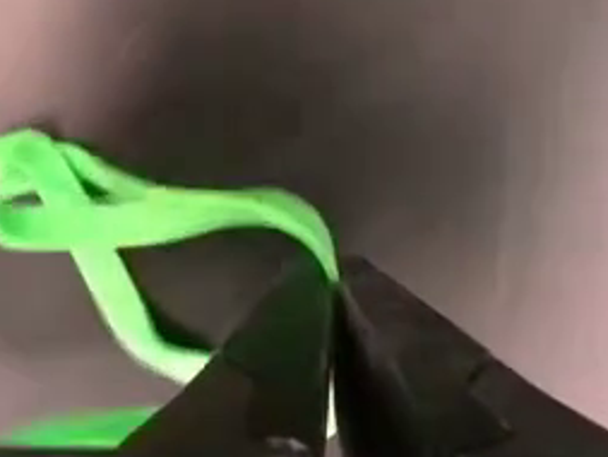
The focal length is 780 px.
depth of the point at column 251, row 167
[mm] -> 120 mm
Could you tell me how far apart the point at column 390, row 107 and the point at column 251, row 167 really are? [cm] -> 2.3 cm
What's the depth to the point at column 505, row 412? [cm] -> 6.7 cm
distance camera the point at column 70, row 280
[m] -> 0.120 m
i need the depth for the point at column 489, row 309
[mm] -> 134 mm
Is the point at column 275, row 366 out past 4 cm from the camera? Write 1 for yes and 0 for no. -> 1
